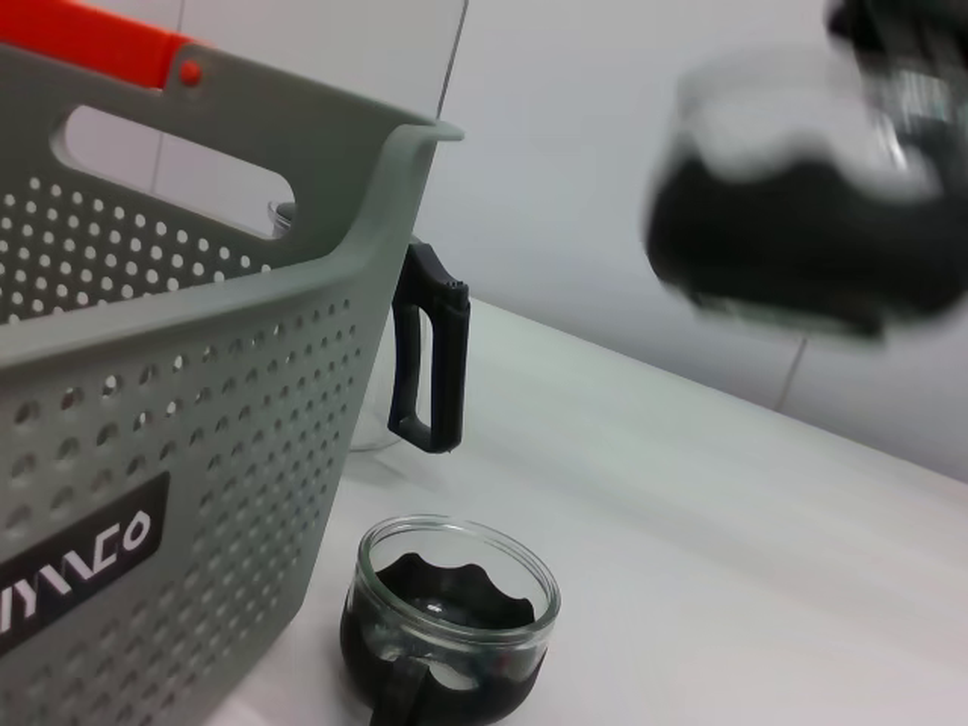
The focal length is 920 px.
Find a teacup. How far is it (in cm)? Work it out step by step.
Position in the image: (449, 626)
Edge pixels: (341, 620), (554, 620)
Apparent size = 554 − 341 = 213 px
Real size ≈ 7.4 cm
Depth = focal length × real size ÷ apparent size = 920 × 7.4 ÷ 213 = 32.0 cm
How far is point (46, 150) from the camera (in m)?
0.379
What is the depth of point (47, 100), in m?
0.374
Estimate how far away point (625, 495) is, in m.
0.564
